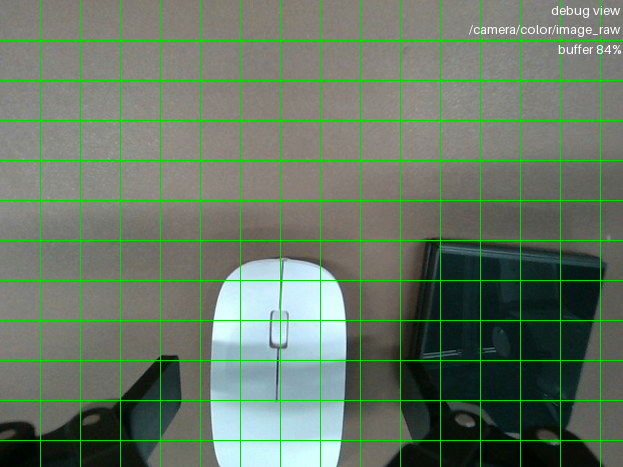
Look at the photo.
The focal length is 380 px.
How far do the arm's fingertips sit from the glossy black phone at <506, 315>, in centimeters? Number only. 9.6
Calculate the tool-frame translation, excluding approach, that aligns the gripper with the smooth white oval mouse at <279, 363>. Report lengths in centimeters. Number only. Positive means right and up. [-0.4, 1.2]
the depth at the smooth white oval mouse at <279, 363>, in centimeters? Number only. 15.2
